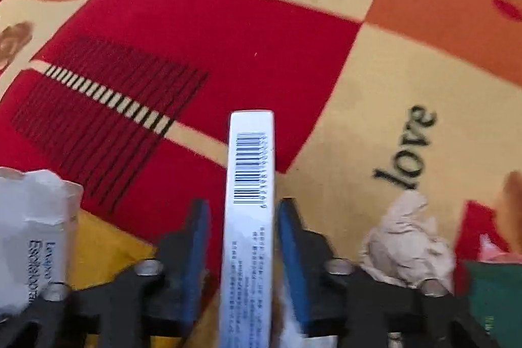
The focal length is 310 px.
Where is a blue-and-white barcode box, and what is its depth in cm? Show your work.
Position in the image: (248, 246)
Opposite edges: (222, 254), (273, 256)
Apparent span = √((273 - 222)² + (256 - 254)²) = 51 px
Actual span ≈ 1.7 cm
Depth = focal length · actual span / apparent span = 310 · 1.7 / 51 = 10.3 cm
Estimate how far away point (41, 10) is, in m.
0.40
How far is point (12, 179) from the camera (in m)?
0.09
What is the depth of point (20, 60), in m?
0.33
